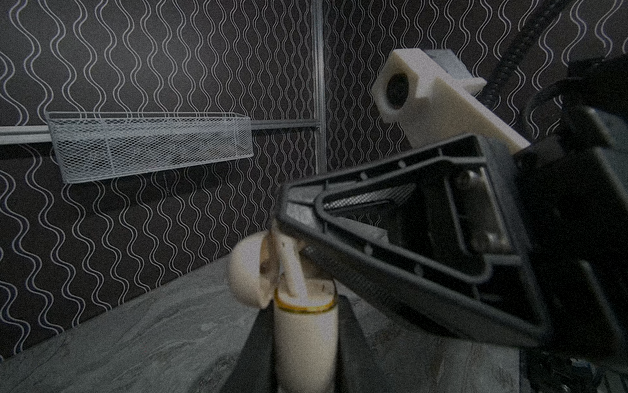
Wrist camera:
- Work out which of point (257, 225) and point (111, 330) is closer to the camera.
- point (111, 330)
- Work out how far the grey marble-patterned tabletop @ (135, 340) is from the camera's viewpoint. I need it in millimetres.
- about 445 mm
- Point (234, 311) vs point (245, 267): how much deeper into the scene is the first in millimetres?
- about 432 mm
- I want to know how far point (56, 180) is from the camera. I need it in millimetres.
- about 469 mm
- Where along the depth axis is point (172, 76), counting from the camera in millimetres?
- about 604 mm
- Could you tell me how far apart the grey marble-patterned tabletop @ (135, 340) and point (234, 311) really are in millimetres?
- about 192 mm
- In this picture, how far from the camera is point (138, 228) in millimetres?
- about 585 mm
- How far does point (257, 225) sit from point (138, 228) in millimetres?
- about 376 mm
